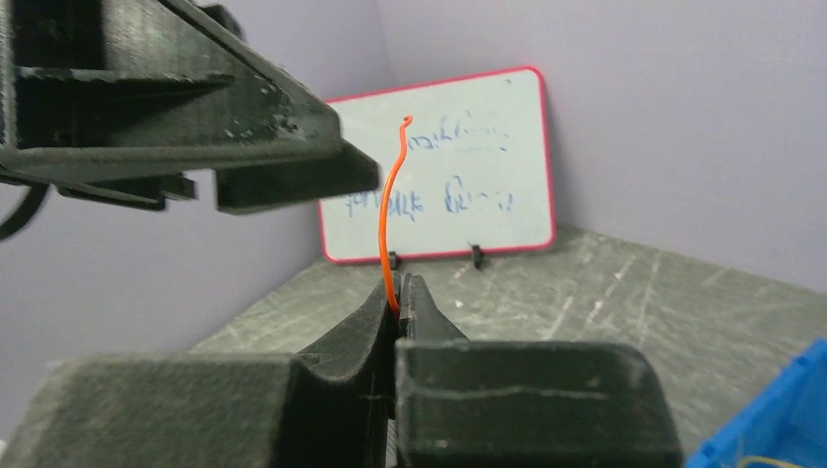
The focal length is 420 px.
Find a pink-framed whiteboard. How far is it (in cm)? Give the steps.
Pixel: (472, 199)
Endpoints: (428, 83), (440, 256)
Size in pixels = sqrt((440 - 428)**2 + (256 - 83)**2) = 173 px
Physical size ~ 30.1 cm
Depth = focal length * physical size / size in pixels = 420 * 30.1 / 173 = 73.1 cm
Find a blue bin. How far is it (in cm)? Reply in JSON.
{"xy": [776, 429], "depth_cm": 40.5}
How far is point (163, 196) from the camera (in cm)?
16.7
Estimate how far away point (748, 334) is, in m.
0.529
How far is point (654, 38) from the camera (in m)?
0.549
